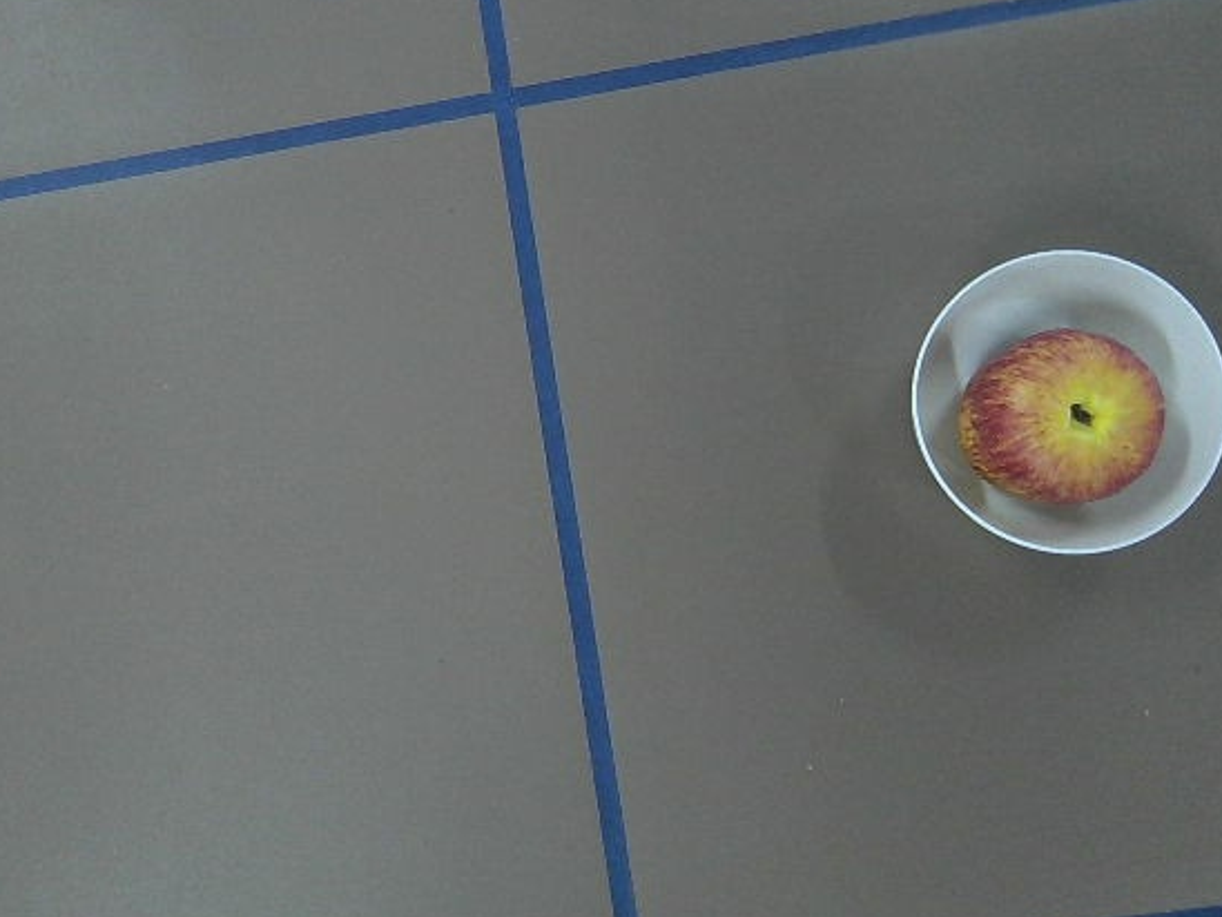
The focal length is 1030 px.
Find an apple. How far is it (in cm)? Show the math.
Location: (1062, 416)
Edges: (1061, 329), (1061, 503)
Apparent size = 503 - 329 = 174 px
Actual size: about 6.8 cm
Distance = focal length * actual size / apparent size = 1030 * 6.8 / 174 = 40.3 cm
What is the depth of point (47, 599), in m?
0.490
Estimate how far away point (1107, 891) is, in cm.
43.3
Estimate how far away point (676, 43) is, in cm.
48.5
